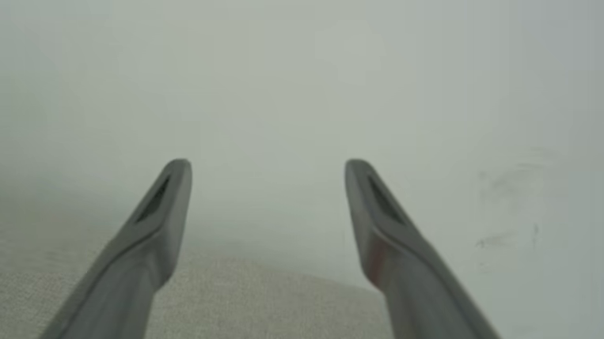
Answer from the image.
Is the pale wall @ <264, 26> further away from the camera than the spot at <233, 222>? Write 1 for yes and 0 for no.
Answer: 0
Of the spot at <355, 306> and the spot at <581, 66>, which one is farther from the camera?
Answer: spot at <581, 66>
Looking at this photo, is the spot at <571, 71> or the spot at <507, 246> farther from where the picture was taken?
Answer: spot at <507, 246>
Compute the depth of the spot at <291, 29> in camera coordinates. In cm, please.
Answer: 46.0
What is the depth value of the spot at <581, 13> (cm)?
Answer: 45.4
The pale wall @ <264, 26> is how far from the spot at <571, 71> (cm)?
Answer: 37.0
Give an estimate of the distance between the spot at <355, 306> and the spot at <507, 246>. In cm, please.
Answer: 29.2
